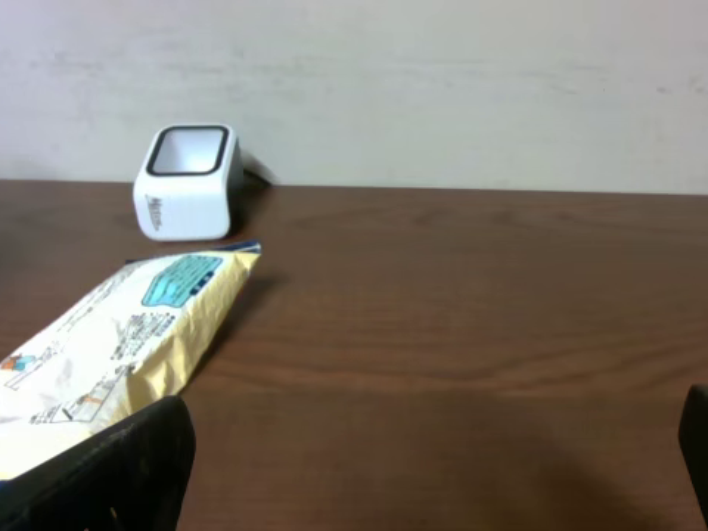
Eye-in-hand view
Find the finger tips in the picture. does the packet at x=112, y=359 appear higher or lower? The packet at x=112, y=359 is higher in the picture.
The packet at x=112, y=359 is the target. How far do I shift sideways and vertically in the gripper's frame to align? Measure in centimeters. Move 19.3 centimeters to the left and 10.2 centimeters down.
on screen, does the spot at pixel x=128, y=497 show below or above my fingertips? In the picture, the spot at pixel x=128, y=497 is below the fingertips.
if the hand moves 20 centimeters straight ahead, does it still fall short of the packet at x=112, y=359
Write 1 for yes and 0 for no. 0
